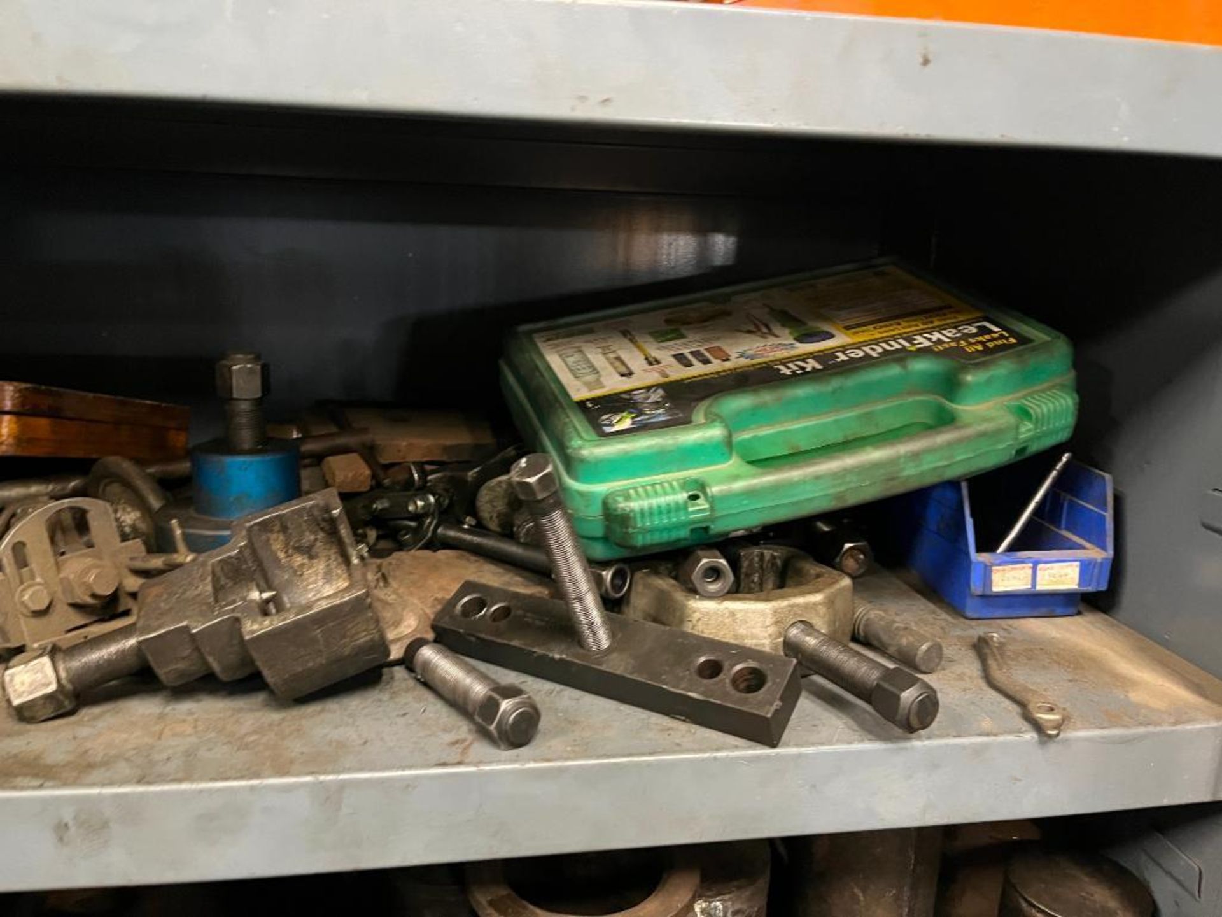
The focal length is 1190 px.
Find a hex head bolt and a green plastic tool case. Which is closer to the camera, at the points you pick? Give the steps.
Hex head bolt: pixel (561, 548), depth ≈ 62.4 cm
Green plastic tool case: pixel (779, 400), depth ≈ 71.6 cm
Compare the depths: 62.4 < 71.6
Closer: hex head bolt
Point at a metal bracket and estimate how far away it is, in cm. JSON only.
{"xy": [627, 663], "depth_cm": 62.8}
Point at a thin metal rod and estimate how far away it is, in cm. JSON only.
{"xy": [1034, 504], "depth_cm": 78.0}
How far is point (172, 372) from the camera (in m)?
1.007
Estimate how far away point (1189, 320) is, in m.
0.716
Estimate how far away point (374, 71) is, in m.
0.513
